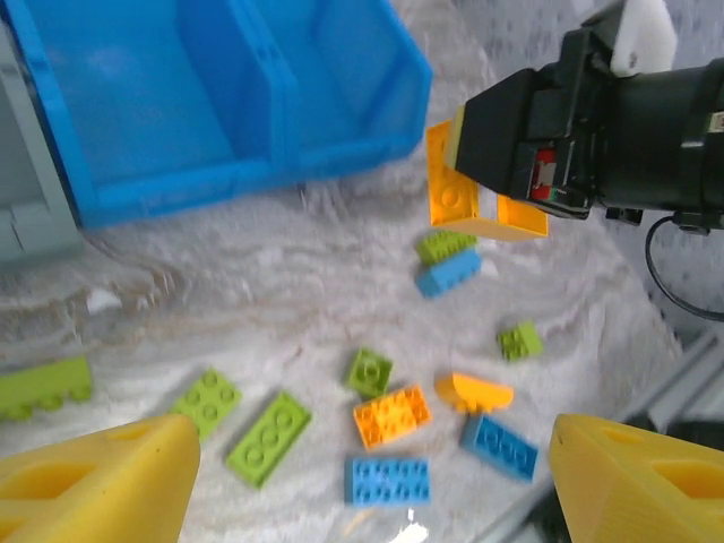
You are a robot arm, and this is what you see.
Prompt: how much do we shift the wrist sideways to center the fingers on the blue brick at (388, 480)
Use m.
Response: right 0.013 m

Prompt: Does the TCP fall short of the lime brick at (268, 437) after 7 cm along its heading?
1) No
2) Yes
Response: 2

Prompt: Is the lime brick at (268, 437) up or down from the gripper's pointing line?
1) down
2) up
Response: 1

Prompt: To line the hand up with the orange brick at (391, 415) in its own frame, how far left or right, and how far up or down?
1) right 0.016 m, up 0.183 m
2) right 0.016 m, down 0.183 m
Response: 2

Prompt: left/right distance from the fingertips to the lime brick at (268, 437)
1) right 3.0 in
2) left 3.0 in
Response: 2

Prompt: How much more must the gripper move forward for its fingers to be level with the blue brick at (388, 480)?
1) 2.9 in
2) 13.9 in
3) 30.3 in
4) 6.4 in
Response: 4

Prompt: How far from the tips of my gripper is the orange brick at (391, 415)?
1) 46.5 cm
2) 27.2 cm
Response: 2

